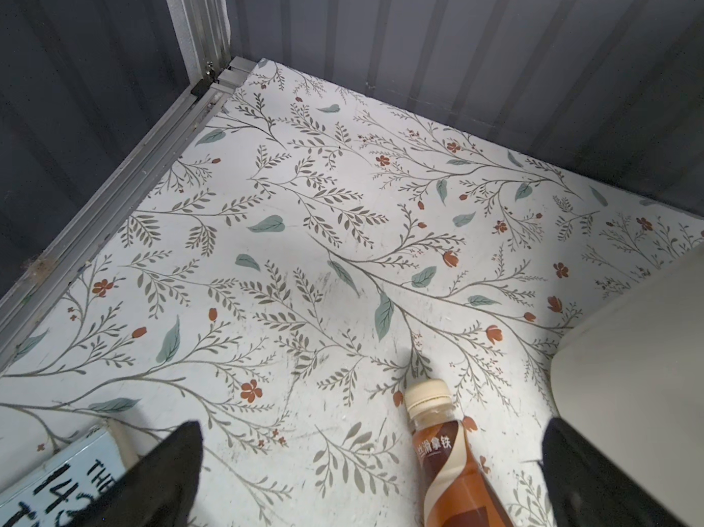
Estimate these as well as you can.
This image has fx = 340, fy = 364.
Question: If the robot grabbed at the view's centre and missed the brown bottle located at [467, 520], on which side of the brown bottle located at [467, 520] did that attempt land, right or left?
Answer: Left.

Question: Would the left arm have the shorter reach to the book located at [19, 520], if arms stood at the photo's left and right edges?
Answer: Yes.

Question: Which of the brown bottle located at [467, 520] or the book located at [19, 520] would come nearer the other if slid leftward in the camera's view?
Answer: The brown bottle.

